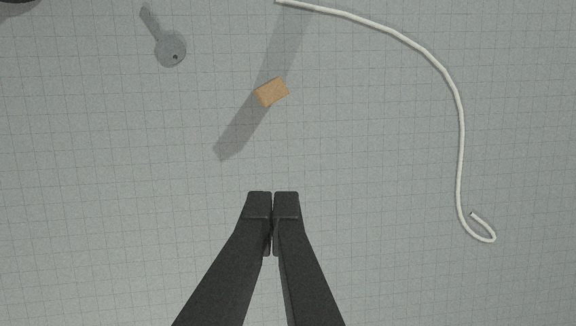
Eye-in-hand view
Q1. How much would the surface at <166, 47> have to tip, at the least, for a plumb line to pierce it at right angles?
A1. ~0 deg

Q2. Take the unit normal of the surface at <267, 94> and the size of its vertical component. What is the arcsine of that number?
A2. ~90 deg

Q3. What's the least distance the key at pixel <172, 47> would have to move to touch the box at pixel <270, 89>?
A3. ~0.065 m

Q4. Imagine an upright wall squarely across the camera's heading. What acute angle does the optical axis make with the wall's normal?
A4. ~76 deg

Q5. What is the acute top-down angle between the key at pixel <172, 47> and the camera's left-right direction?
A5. ~58 deg

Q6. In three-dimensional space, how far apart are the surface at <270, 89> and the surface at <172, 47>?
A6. ~0.107 m

